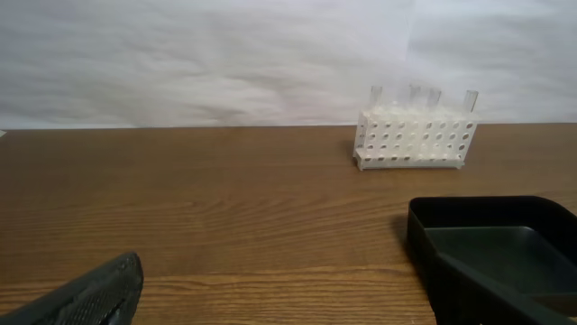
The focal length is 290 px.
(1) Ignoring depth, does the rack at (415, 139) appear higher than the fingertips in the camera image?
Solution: Yes.
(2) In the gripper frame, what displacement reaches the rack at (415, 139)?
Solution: 20.5 cm to the right; 10.2 cm down; 37.8 cm forward.
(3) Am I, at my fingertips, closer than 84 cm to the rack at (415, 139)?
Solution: Yes.
